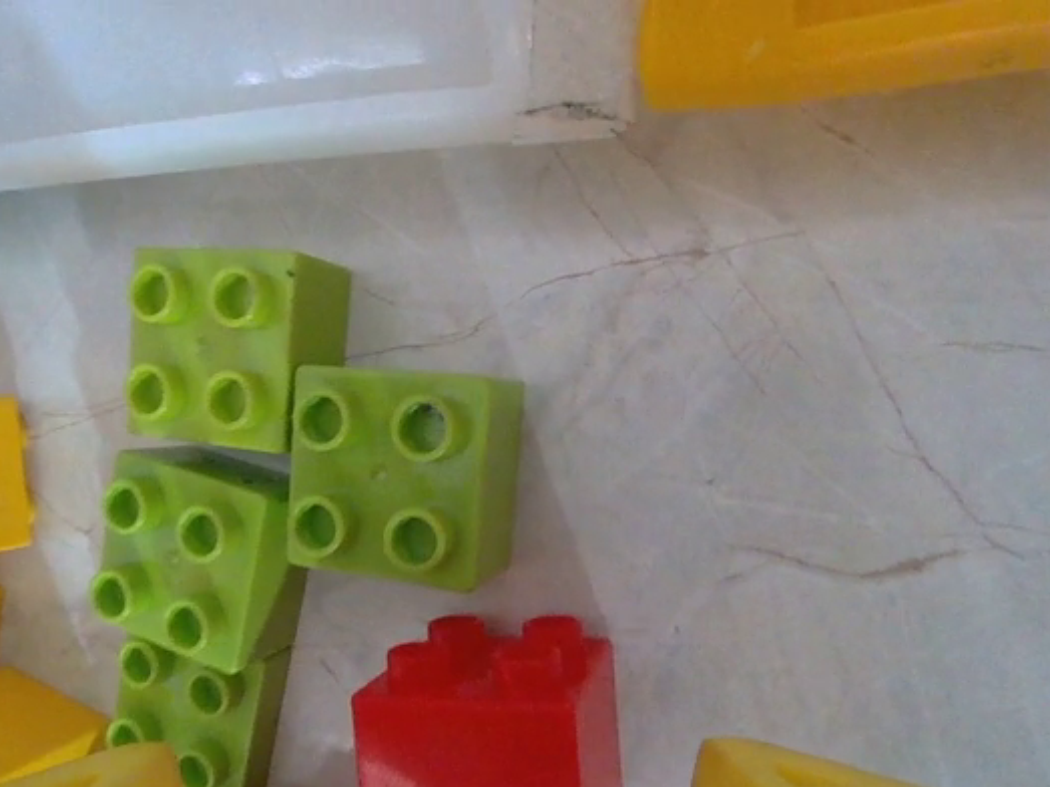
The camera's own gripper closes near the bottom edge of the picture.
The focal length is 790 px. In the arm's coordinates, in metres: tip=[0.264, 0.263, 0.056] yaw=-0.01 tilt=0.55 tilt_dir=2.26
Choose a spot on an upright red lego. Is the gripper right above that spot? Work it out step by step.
Upright red lego: at (492, 773)
Going straight down, the gripper lands at: (470, 743)
Error right in the image ≈ 0.003 m
Error up in the image ≈ -0.003 m
Image right, in the arm's axes = (cos(yaw), sin(yaw)) = (cos(-0.01), sin(-0.01)) = (1.000, -0.010)
Image up, in the arm's axes = (-sin(yaw), cos(yaw)) = (0.010, 1.000)
Move = error right × image right + error up × image up = 0.003 × (1.000, -0.010) + (-0.003) × (0.010, 1.000) = (0.003, -0.003) m
New position = tip + move = (0.264, 0.263) + (0.003, -0.003) = (0.267, 0.260) m
Length of the move = √(0.003² + (-0.003)²) = 0.004 m
Lined up (within 0.02 m)? 0.004 < 0.02, so yes
